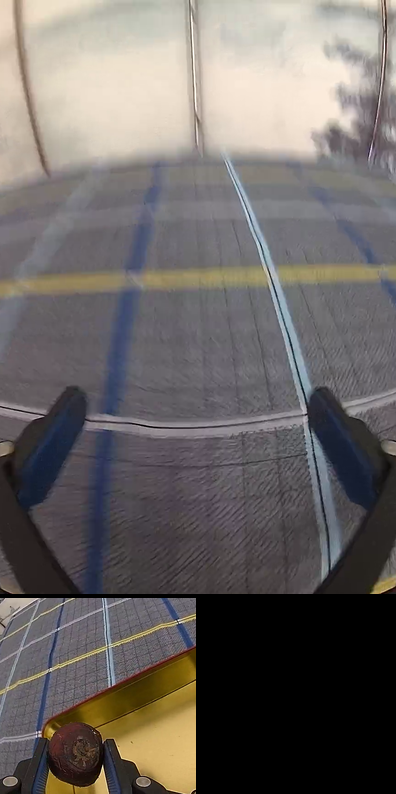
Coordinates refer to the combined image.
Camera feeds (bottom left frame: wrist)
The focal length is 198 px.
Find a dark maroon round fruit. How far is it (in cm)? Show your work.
Pixel: (75, 753)
Edge pixels: (47, 754), (103, 754)
Size in the image = 103 − 47 = 56 px
Actual size ≈ 3.0 cm
Distance = focal length × actual size / size in the image = 198 × 3.0 / 56 = 10.6 cm
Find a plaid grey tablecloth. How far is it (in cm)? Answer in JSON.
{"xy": [139, 603], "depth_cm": 28.7}
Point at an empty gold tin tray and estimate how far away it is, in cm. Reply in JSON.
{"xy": [187, 738], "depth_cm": 15.0}
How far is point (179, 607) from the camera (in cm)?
23.5
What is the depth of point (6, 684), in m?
0.371
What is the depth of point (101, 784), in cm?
17.1
